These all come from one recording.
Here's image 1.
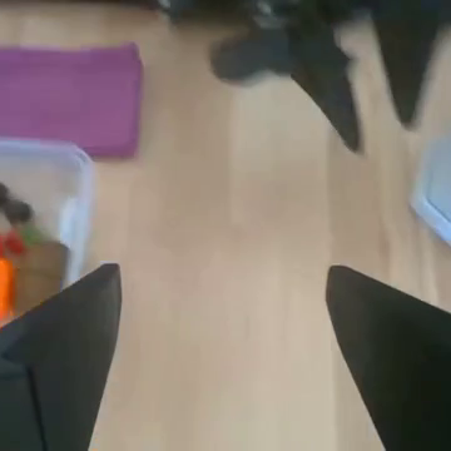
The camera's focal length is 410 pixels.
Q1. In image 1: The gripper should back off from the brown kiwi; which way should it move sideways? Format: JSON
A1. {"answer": "right"}

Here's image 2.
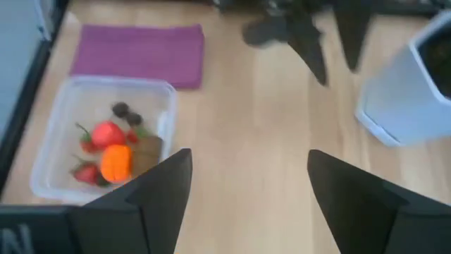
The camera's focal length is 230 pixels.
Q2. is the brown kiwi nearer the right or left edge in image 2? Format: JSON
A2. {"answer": "left"}

